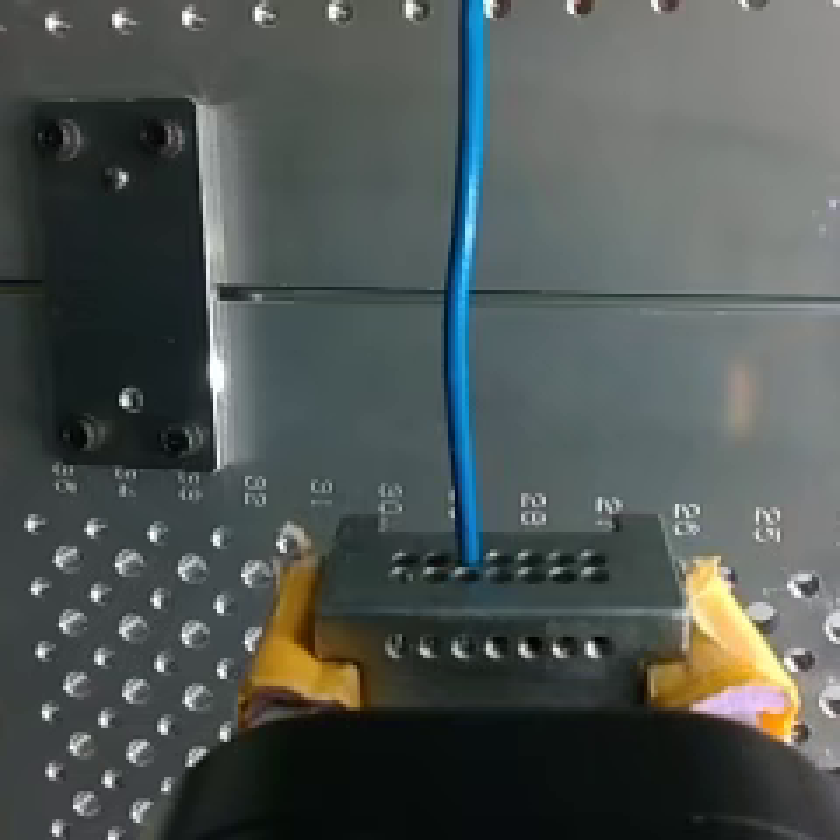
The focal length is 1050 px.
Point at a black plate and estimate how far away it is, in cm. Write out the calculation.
Pixel: (127, 278)
Opposite edges: (115, 103), (130, 467)
Size in the image = sqrt((130 - 115)**2 + (467 - 103)**2) = 364 px
Real size ~ 9.8 cm
Distance = focal length * real size / size in the image = 1050 * 9.8 / 364 = 28.3 cm
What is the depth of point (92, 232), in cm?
28.8
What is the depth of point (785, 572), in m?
0.268
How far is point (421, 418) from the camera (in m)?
0.282
